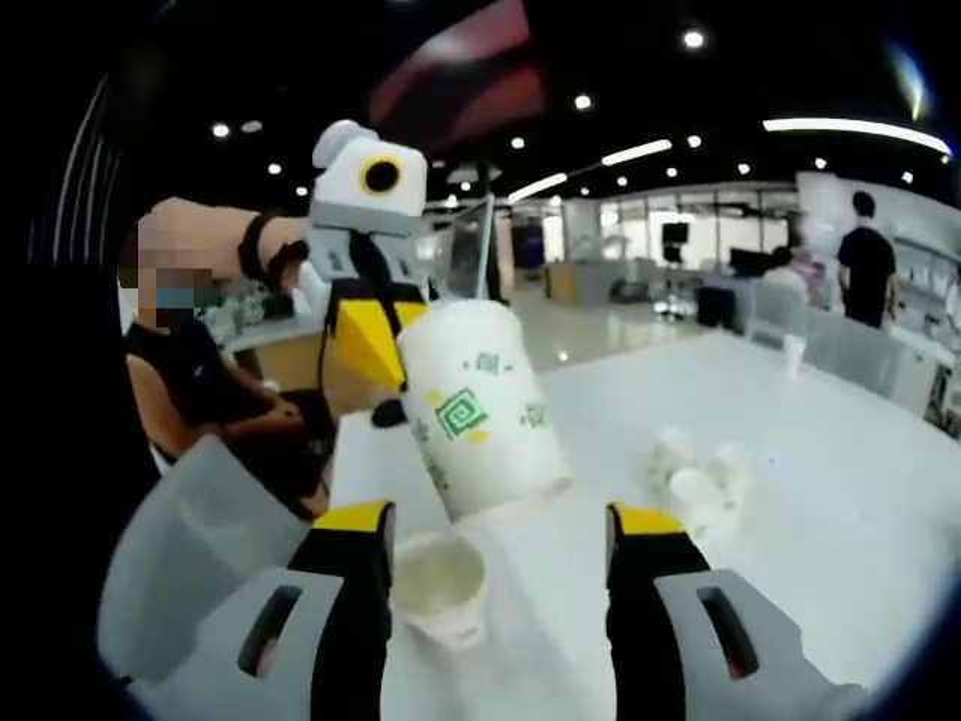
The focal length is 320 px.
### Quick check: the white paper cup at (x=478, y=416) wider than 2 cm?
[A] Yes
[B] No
A

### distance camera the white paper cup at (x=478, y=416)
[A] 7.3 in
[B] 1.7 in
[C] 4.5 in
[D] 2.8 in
C

